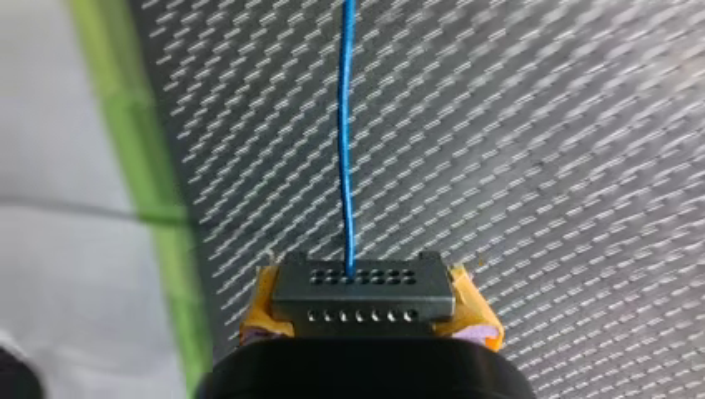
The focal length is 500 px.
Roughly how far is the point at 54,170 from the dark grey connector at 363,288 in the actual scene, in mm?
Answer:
446
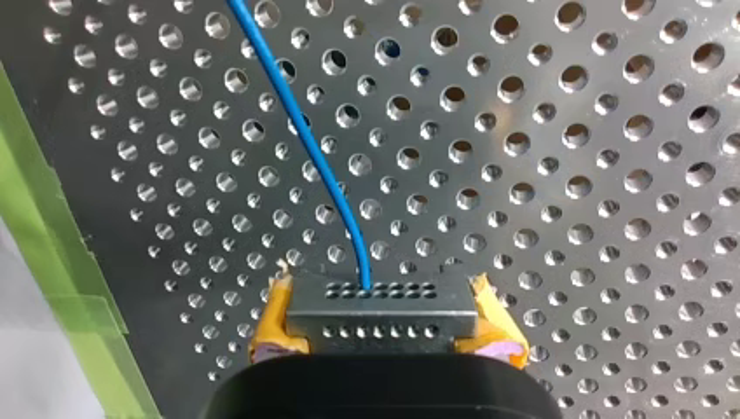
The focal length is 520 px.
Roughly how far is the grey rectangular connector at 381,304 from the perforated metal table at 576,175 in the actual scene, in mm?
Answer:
113
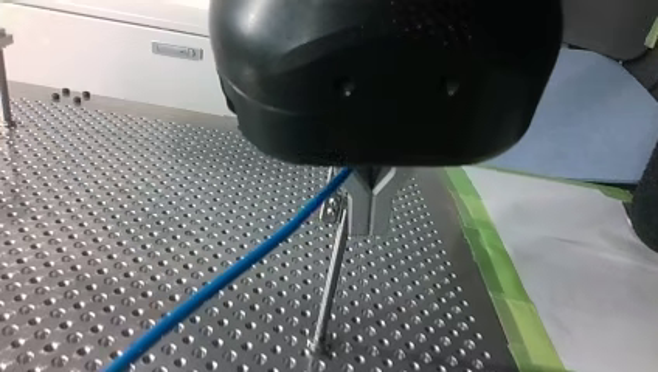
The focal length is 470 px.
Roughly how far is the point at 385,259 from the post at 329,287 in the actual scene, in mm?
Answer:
147
